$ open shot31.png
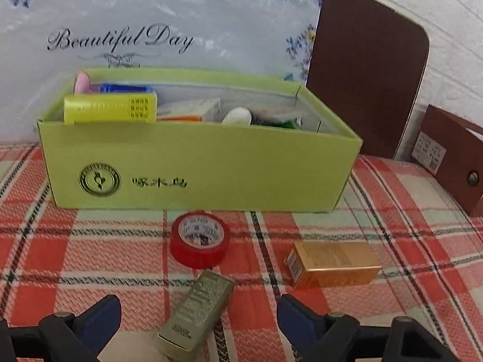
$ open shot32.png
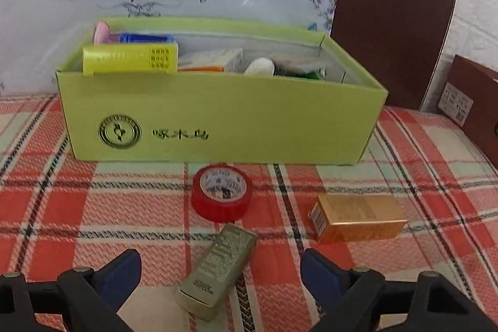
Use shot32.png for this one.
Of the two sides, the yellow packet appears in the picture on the left.
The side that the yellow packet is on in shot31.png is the left.
